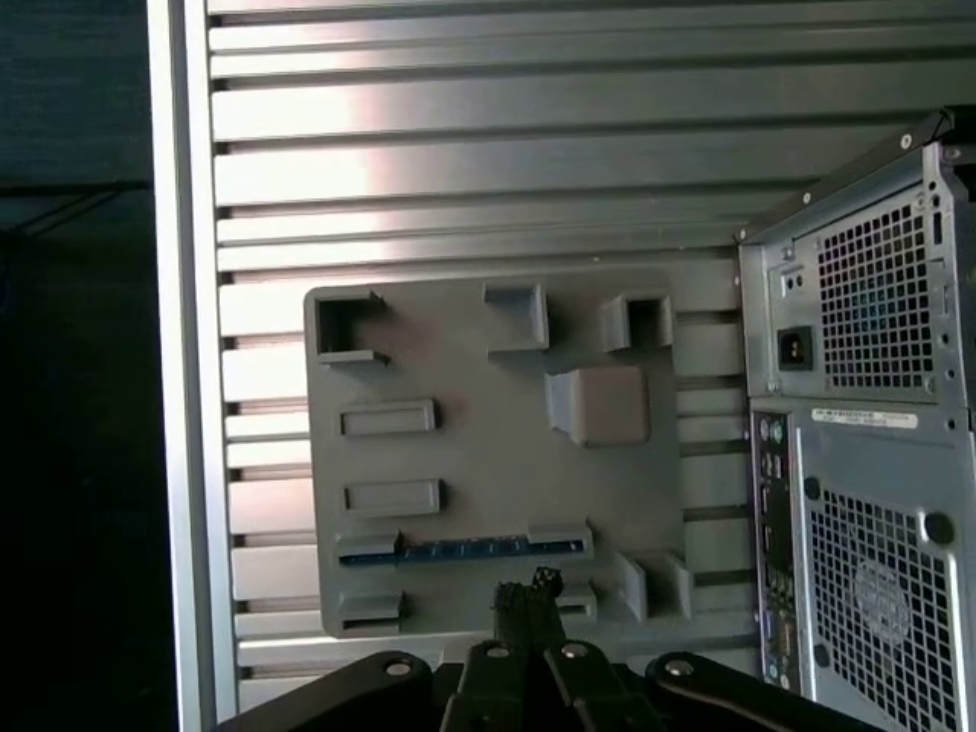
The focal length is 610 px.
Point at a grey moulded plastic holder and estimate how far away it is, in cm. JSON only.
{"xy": [635, 319], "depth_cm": 34.7}
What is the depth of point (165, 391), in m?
0.362
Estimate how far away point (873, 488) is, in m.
0.247
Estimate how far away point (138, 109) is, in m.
1.171
